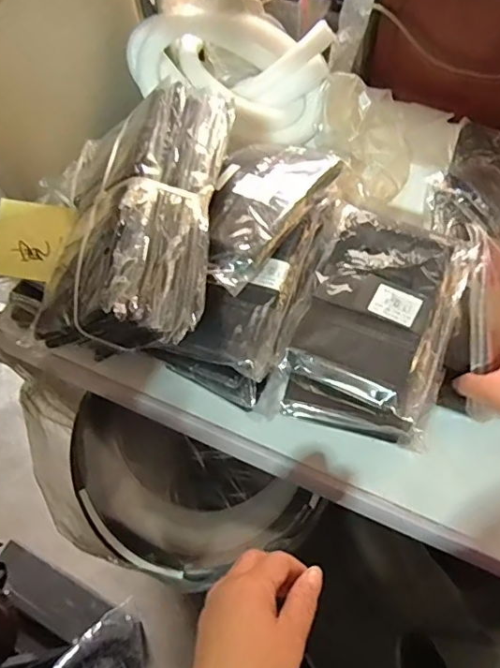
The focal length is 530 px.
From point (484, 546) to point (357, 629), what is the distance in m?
0.69

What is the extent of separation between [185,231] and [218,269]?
44 millimetres

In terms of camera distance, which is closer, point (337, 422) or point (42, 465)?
point (337, 422)

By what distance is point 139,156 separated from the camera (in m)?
0.49

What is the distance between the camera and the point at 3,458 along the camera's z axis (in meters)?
1.29

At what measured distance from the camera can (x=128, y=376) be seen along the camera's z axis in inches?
23.55

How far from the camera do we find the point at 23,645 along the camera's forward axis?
1.05 meters

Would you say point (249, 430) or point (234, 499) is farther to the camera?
point (234, 499)

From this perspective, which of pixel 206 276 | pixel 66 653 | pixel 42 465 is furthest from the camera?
pixel 66 653

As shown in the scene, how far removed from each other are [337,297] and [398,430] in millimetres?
133

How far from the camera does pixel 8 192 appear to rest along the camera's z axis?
2.072ft

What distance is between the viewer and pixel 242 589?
1.127 ft

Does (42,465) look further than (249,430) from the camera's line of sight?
Yes

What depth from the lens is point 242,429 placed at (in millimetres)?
565

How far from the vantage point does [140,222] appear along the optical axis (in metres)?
0.46

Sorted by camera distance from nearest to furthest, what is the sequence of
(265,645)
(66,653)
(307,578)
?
(265,645) < (307,578) < (66,653)

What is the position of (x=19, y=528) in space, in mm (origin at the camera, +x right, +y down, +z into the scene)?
(-538, 454, 1239)

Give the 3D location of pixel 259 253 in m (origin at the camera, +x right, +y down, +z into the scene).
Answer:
(0.009, -0.074, 0.493)

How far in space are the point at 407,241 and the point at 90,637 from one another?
2.793 ft

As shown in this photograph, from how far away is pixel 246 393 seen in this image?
53.0 cm

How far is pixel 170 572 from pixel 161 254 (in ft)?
1.36

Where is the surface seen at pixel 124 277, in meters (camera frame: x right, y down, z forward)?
(-0.101, -0.045, 0.427)

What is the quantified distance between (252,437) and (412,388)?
0.585ft
